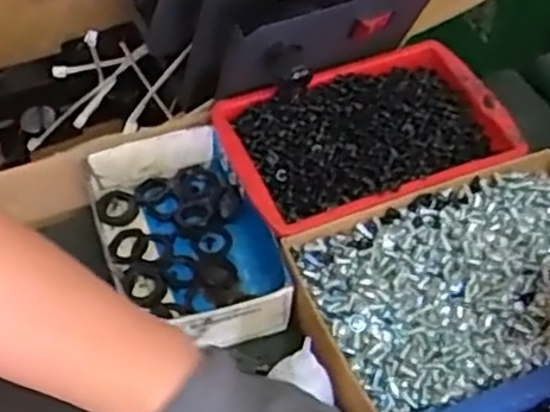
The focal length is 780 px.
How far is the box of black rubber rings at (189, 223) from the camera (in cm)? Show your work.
Edges: (155, 135), (223, 348)
Actual size ≈ 15.9 cm
Size in the image = √((223 - 155)² + (348 - 135)²) = 224 px
Distance = focal length · actual size / size in the image = 780 · 15.9 / 224 = 55.4 cm
